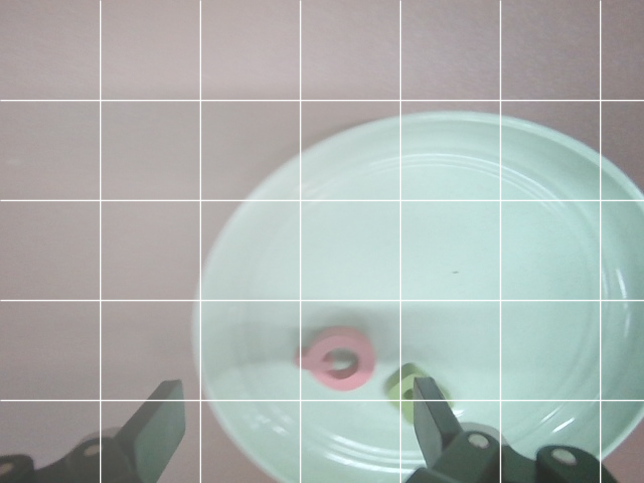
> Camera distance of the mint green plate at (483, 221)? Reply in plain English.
The camera is 16.3 centimetres from the mint green plate at (483, 221).
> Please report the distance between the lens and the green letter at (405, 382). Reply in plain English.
It's 18.7 centimetres away.
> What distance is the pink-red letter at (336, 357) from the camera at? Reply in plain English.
I'd estimate 18.8 centimetres.
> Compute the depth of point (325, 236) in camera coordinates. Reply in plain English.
Somewhere near 16.8 centimetres.
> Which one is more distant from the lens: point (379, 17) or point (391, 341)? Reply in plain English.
Looks like point (391, 341).
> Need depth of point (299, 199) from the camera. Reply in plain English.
It's roughly 15.8 centimetres from the lens.
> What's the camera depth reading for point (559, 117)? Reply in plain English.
That's 15.2 centimetres.
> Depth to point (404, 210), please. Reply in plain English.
Estimated at 16.3 centimetres.
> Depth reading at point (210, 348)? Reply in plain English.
Roughly 17.1 centimetres.
